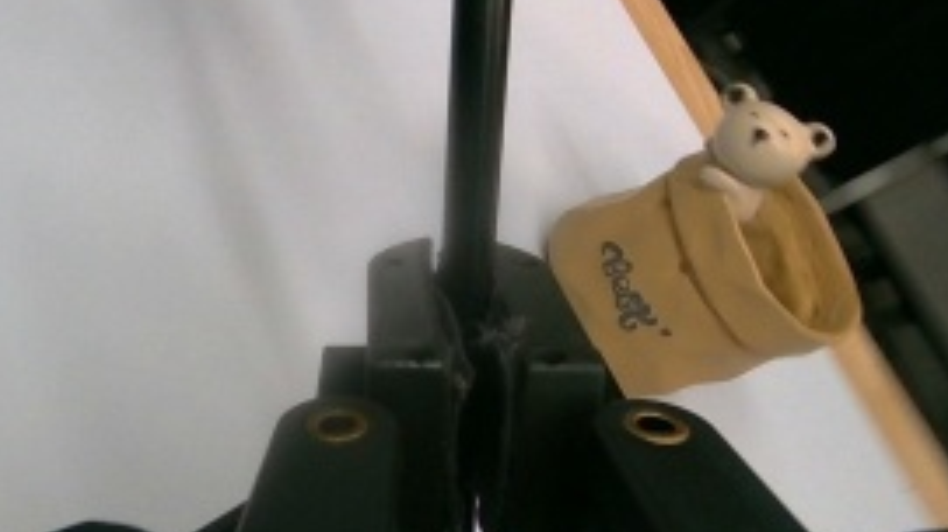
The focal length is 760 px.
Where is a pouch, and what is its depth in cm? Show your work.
Position in the image: (704, 281)
Endpoints: (673, 170), (779, 360)
Apparent size = √((779 - 673)² + (360 - 170)²) = 218 px
Physical size ≈ 7.0 cm
Distance from the camera = focal length × physical size / apparent size = 760 × 7.0 / 218 = 24.4 cm
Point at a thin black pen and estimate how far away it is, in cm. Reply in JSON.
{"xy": [477, 78], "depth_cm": 8.2}
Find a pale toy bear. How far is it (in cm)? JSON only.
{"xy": [764, 134], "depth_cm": 22.5}
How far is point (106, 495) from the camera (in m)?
0.18
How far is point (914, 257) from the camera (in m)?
1.45
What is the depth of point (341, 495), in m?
0.06
